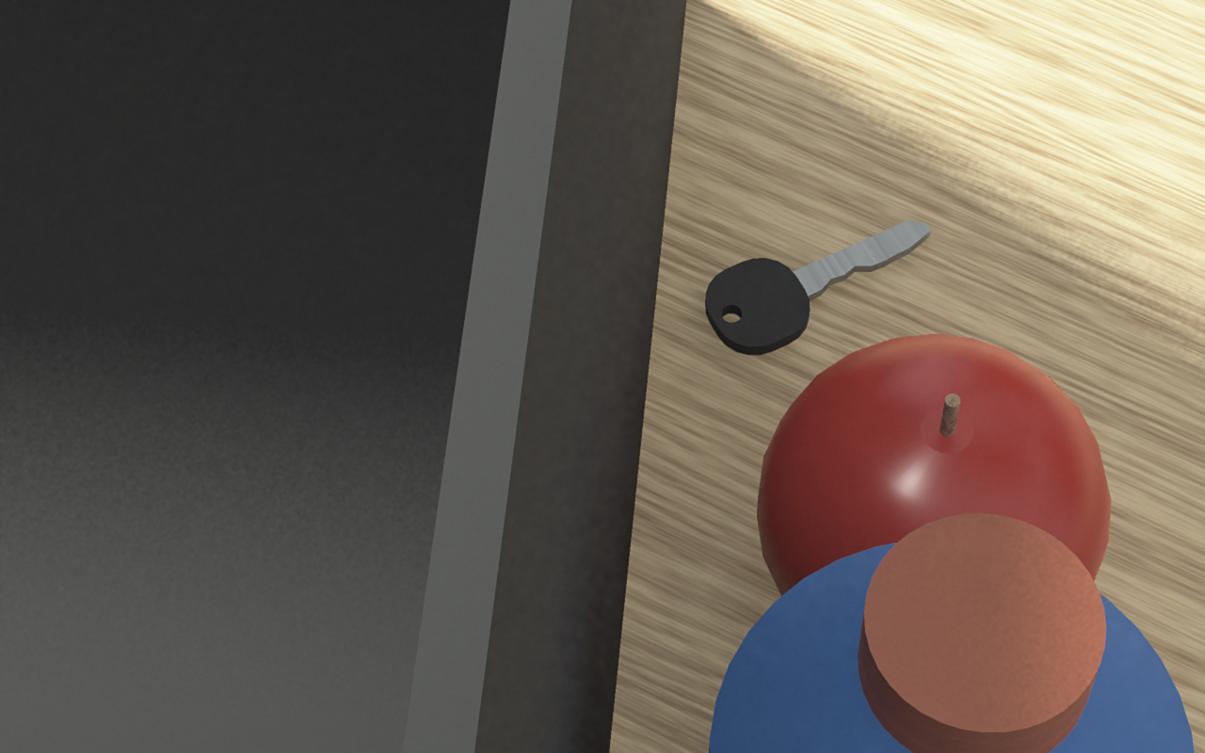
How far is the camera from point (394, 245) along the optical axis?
535 mm

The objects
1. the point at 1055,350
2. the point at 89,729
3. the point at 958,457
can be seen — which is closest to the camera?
the point at 958,457

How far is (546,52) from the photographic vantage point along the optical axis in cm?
28.8

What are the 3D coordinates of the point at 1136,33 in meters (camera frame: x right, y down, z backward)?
(0.111, -0.071, -0.561)

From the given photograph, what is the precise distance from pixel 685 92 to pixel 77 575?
15.9 centimetres

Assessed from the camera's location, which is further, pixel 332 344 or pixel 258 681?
pixel 332 344

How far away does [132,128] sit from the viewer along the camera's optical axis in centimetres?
55.0

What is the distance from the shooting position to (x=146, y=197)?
54.2cm

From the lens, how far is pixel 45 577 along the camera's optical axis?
19.66 inches

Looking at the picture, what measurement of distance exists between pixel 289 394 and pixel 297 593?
0.139 ft

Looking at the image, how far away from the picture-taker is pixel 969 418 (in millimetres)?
451

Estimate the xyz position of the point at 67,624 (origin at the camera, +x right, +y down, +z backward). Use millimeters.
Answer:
(-98, 46, -495)

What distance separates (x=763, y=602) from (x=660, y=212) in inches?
3.15

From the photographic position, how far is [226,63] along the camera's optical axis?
1.831 ft

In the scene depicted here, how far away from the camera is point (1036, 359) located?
52.2 cm

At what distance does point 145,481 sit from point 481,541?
26.1 centimetres

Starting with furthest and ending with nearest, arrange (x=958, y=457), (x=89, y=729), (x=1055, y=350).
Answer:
(x=1055, y=350) → (x=89, y=729) → (x=958, y=457)

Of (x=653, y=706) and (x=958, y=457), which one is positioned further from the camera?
(x=653, y=706)

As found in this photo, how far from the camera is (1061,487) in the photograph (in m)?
0.451

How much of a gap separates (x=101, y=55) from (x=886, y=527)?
0.210m

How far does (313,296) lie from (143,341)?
0.034 m

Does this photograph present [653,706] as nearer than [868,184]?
Yes

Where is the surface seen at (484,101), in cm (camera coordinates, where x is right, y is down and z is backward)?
(-2.4, -5.6, -55.2)
